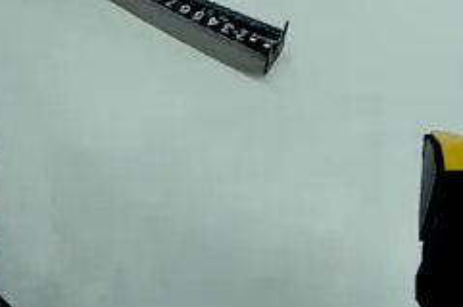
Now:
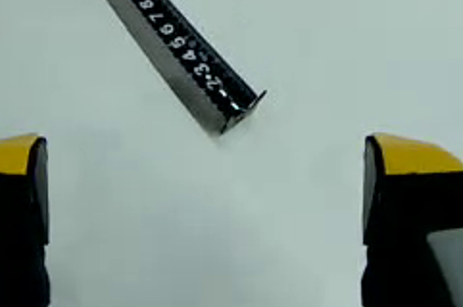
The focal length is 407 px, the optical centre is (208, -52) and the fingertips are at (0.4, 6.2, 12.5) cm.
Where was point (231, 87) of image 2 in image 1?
[258, 31]
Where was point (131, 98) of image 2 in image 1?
[169, 79]
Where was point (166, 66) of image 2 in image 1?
[196, 39]
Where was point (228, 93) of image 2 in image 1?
[257, 37]
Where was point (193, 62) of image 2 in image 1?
[217, 25]
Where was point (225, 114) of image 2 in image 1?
[263, 54]
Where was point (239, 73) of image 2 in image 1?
[258, 19]
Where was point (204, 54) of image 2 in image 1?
[224, 16]
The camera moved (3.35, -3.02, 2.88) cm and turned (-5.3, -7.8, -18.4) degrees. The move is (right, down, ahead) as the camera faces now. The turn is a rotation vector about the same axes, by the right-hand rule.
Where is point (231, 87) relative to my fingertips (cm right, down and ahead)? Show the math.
Match in image 1: (258, 31)
Lens distortion: small
Without the rotation = (258, 31) rotated by (5.3, 7.8, 18.4) degrees = (290, 15)
Disparity in y = 15 - 87 = -72 px
Pixels from centre = 15 - (-52) = 67 px
Depth = (focal length * move down - pixels from centre * move ahead) / disparity = (407 * (-3.02) - 67 * 2.88) / (-72) = (-1229.14 - 192.96) / (-72) = -1422.1 / (-72) = 19.8 cm
Right of the camera ≈ 1.1 cm
Down from the camera ≈ 7.0 cm
Offset = (right, down, depth) - fingertips = (1.1, 7.0, 19.8) - (0.4, 6.2, 12.5) = (0.7, 0.8, 7.3) cm
Would closing now pinch that exact spot? no
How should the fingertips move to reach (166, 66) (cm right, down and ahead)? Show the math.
Match in image 1: (196, 39)
Lens distortion: small
Without the rotation = (196, 39) rotated by (5.3, 7.8, 18.4) degrees = (229, 1)
Disparity in y = 1 - 66 = -65 px
Pixels from centre = 1 - (-52) = 53 px
Depth = (focal length * move down - pixels from centre * move ahead) / disparity = (407 * (-3.02) - 53 * 2.88) / (-65) = (-1229.14 - 152.64) / (-65) = -1381.78 / (-65) = 21.3 cm
Right of the camera ≈ -2.3 cm
Down from the camera ≈ 6.3 cm
Offset = (right, down, depth) - fingertips = (-2.3, 6.3, 21.3) - (0.4, 6.2, 12.5) = (-2.7, 0.1, 8.8) cm
Would closing now pinch that exact spot? no
